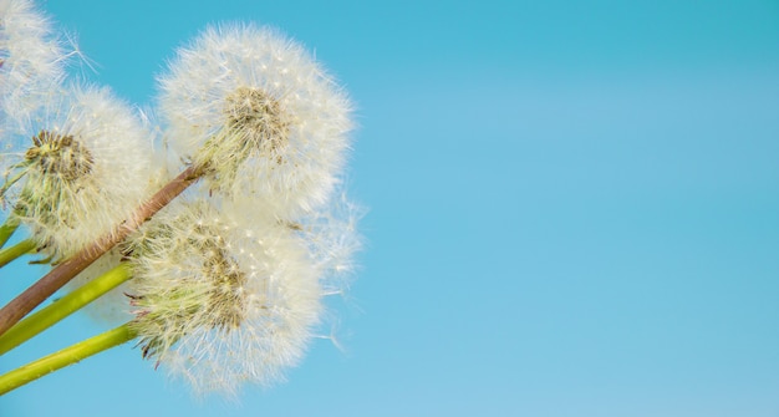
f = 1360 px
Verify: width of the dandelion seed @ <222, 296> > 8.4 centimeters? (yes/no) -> No
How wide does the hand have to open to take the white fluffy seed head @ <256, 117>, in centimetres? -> 4.4 centimeters
